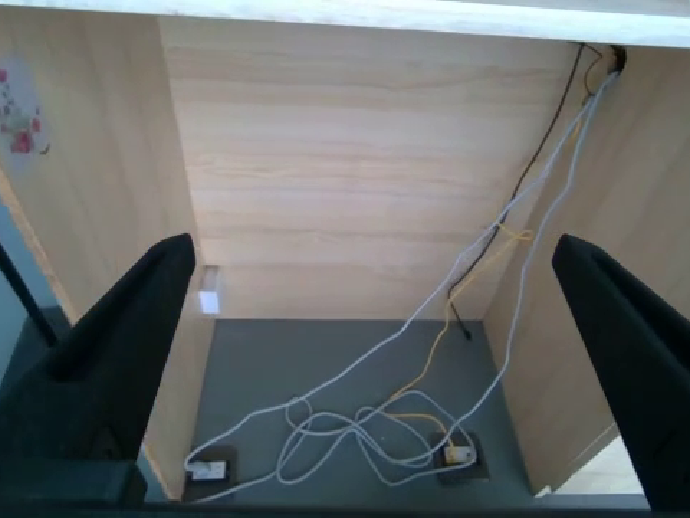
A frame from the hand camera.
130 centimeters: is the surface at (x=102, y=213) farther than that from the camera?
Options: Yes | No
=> No
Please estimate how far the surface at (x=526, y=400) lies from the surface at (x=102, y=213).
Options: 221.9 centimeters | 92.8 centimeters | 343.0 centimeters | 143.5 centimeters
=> 92.8 centimeters
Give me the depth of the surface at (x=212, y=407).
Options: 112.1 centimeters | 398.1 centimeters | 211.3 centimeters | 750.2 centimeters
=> 112.1 centimeters
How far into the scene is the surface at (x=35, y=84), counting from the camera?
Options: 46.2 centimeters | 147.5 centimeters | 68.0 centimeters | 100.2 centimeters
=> 46.2 centimeters
